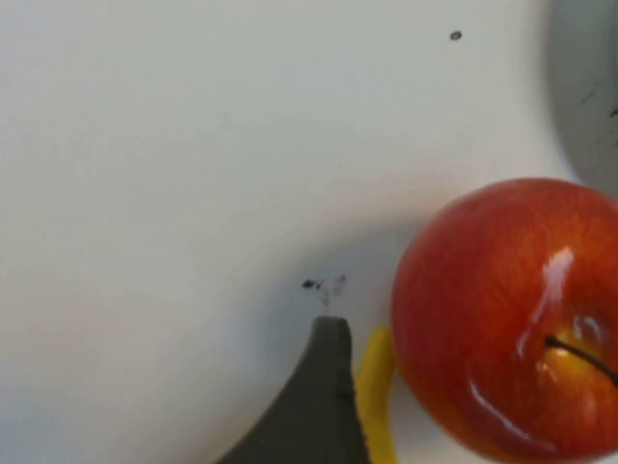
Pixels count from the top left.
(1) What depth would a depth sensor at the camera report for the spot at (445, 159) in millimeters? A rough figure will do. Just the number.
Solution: 214
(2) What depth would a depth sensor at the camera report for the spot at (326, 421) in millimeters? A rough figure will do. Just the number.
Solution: 74
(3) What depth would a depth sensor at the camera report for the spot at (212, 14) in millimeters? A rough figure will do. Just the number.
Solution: 221
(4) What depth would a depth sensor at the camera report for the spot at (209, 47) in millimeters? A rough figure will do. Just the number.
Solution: 221
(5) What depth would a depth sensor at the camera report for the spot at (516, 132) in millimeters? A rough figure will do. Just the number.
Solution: 213
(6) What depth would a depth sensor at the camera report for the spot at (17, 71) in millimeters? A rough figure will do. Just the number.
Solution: 226
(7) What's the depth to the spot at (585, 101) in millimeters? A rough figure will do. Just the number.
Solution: 210
